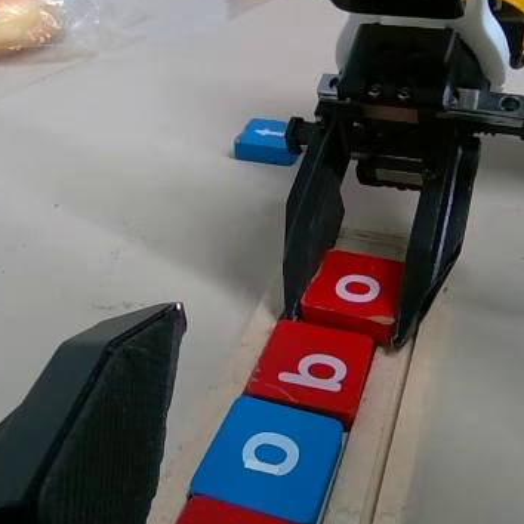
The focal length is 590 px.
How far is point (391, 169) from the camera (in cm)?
21.1
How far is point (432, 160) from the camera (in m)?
0.199
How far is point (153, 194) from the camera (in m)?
0.236
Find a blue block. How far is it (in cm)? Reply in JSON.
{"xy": [271, 458], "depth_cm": 13.0}
